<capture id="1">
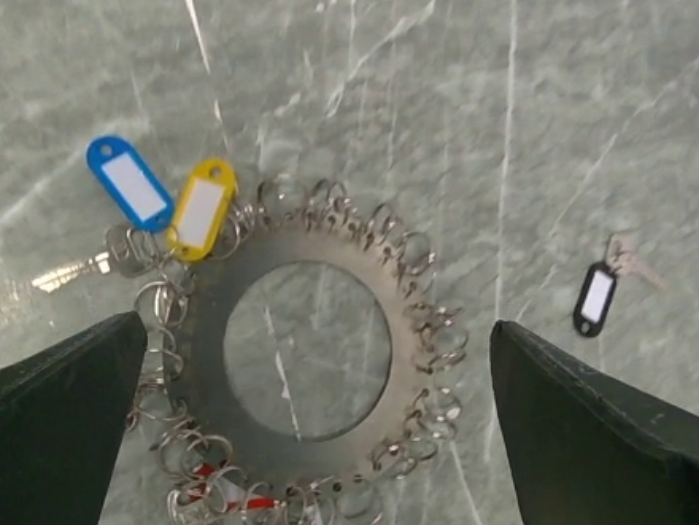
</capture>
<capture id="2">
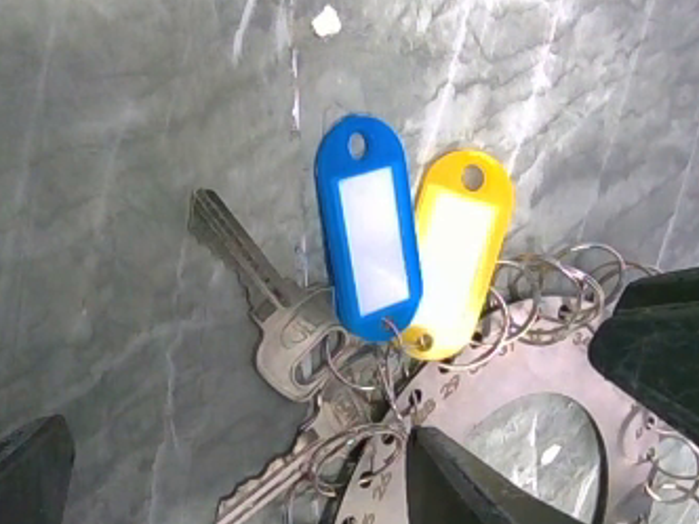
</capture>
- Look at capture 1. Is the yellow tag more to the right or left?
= left
